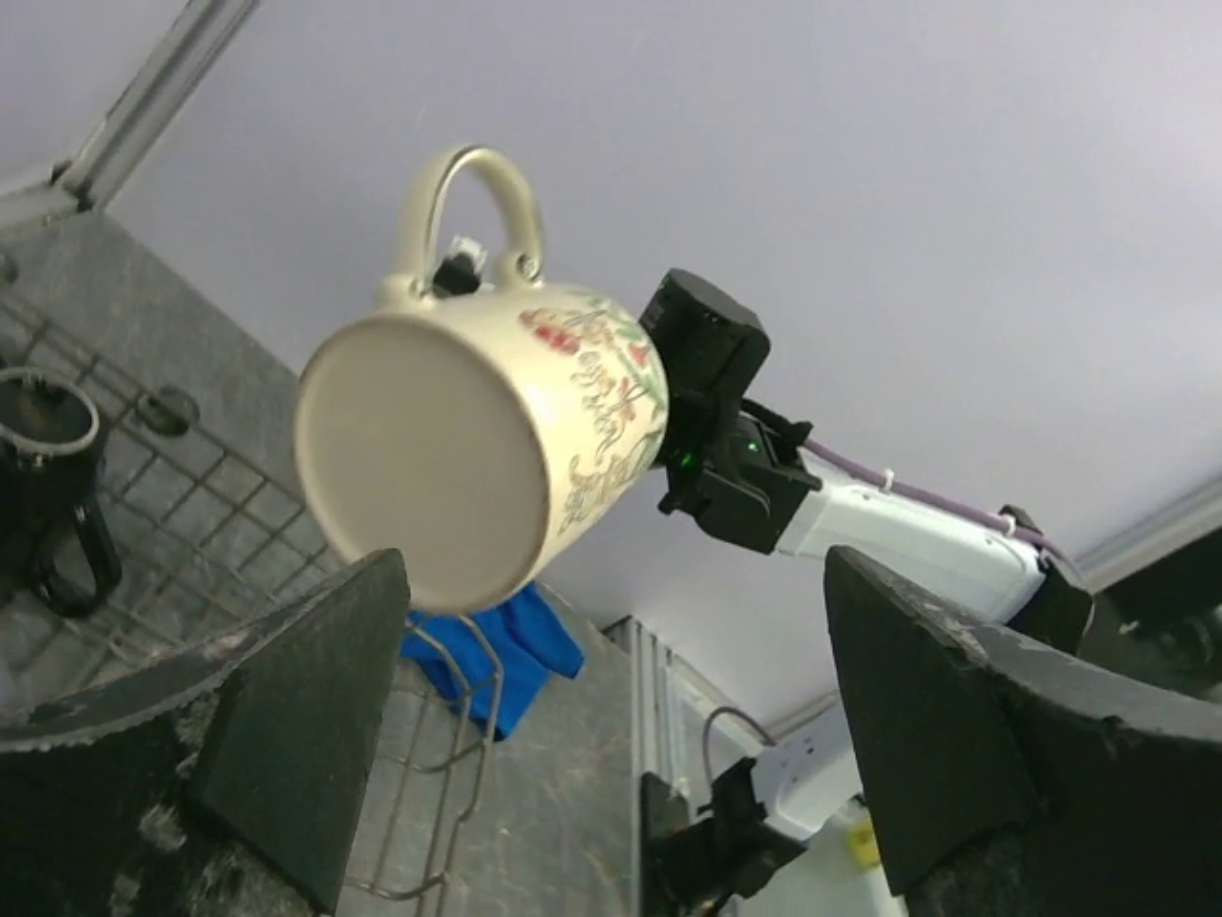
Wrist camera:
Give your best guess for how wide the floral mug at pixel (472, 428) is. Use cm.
12.8 cm.
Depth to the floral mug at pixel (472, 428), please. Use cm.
22.8 cm.
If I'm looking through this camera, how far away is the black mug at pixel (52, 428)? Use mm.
346 mm.
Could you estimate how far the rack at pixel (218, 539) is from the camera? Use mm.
534 mm.
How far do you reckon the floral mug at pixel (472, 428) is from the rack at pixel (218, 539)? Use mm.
399 mm.
